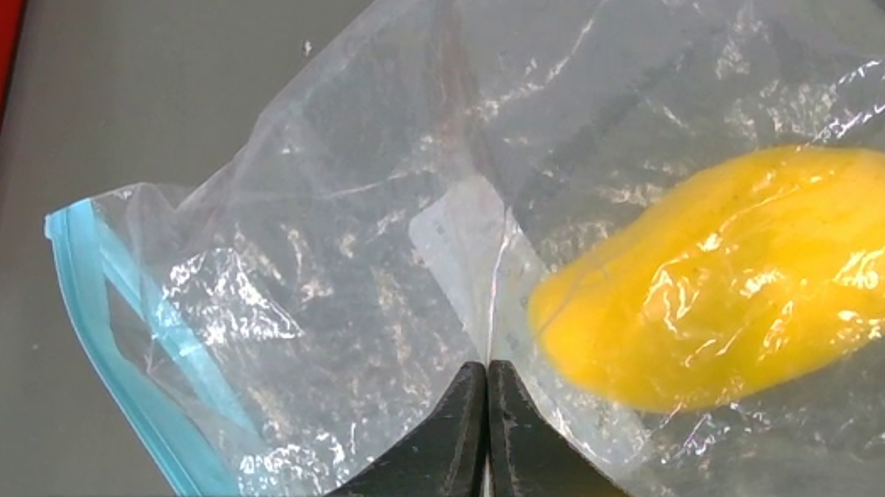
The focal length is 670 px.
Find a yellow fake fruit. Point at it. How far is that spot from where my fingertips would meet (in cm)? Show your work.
Where the fingertips would meet: at (487, 374), depth ≈ 14.9 cm
Yellow fake fruit: at (787, 254), depth ≈ 18.8 cm
Ahead = object depth − fingertip depth = 18.8 − 14.9 = 3.9 cm
Right of the fingertips ≈ 8.4 cm
Down from the fingertips ≈ -2.9 cm
Distance = √(ahead² + right² + down²) = √(3.9² + 8.4² + (-2.9)²) = 9.7 cm
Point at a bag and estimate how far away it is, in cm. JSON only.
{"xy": [623, 34], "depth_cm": 23.6}
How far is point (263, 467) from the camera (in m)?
0.285
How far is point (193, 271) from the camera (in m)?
0.308
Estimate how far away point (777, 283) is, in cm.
18.6
